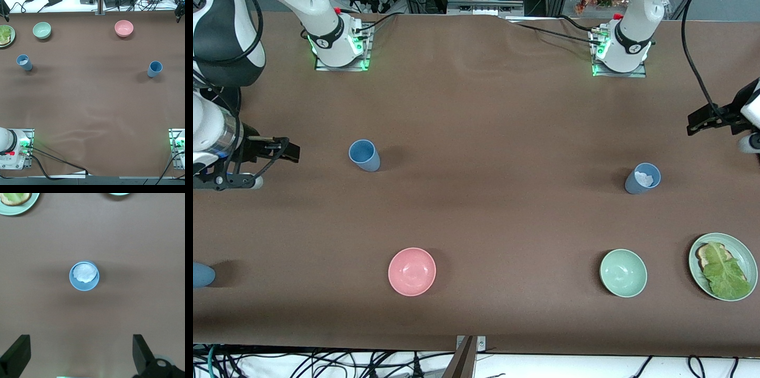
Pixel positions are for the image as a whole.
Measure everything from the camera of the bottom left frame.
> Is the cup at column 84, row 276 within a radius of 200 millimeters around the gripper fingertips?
No.
